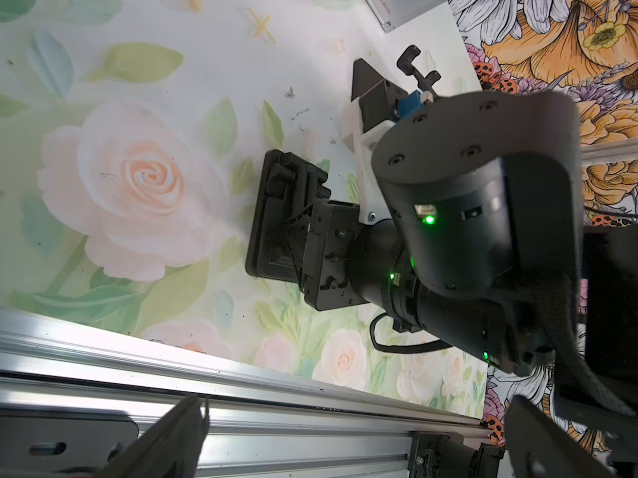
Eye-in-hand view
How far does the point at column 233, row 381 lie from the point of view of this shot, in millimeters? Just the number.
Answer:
269
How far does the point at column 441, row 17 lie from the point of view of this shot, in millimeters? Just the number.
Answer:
531
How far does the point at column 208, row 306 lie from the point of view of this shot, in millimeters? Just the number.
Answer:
257
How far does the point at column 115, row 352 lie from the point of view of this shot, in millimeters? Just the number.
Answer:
217
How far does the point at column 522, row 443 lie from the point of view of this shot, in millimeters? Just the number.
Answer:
82
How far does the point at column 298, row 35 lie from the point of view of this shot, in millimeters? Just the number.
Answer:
321
